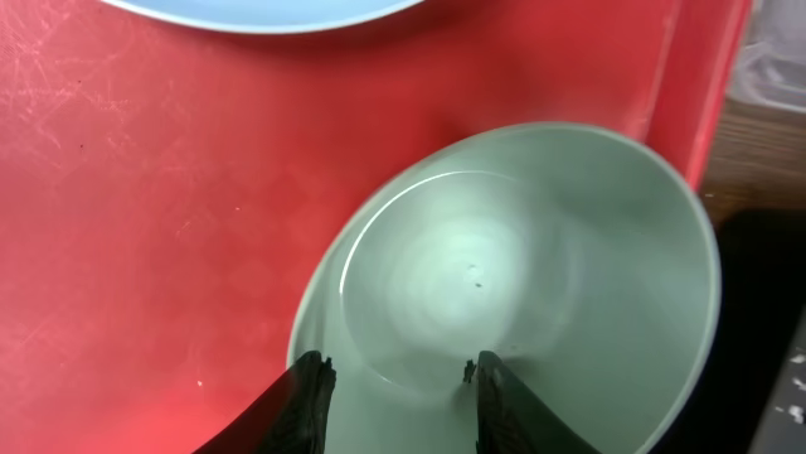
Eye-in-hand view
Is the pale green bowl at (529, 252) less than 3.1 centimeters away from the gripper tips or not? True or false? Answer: false
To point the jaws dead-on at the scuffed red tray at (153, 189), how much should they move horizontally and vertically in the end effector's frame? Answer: 7.2 centimeters left and 3.1 centimeters up
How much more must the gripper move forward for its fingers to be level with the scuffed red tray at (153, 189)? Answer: about 3.9 centimeters
